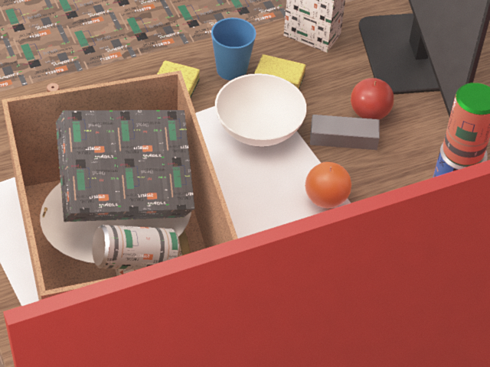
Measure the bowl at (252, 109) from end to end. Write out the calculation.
Physical span: about 16.6 cm
Edges: (216, 109), (305, 109)
Span in the image = 305 - 216 = 89 px
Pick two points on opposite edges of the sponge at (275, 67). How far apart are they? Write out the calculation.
Physical span: about 9.2 cm
Edges: (259, 62), (303, 77)
Span in the image = sqrt((303 - 259)^2 + (77 - 62)^2) = 46 px
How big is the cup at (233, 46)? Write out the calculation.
Physical span: about 11.7 cm
Edges: (233, 17), (233, 79)
Span in the image = 79 - 17 = 62 px
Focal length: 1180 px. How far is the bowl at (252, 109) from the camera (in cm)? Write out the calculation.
Distance = focal length * physical span / span in the image = 1180 * 16.6 / 89 = 220.1 cm
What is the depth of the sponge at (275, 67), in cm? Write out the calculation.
Distance = focal length * physical span / span in the image = 1180 * 9.2 / 46 = 236.0 cm
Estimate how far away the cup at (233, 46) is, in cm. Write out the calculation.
Distance = focal length * physical span / span in the image = 1180 * 11.7 / 62 = 222.7 cm
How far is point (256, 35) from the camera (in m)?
2.370
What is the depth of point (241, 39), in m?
2.281
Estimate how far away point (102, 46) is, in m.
3.245
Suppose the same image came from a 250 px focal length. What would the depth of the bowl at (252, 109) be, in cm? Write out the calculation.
Distance = focal length * physical span / span in the image = 250 * 16.6 / 89 = 46.6 cm
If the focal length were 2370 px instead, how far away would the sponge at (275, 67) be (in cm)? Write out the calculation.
Distance = focal length * physical span / span in the image = 2370 * 9.2 / 46 = 474.0 cm
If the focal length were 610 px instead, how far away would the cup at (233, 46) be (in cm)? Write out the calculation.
Distance = focal length * physical span / span in the image = 610 * 11.7 / 62 = 115.1 cm
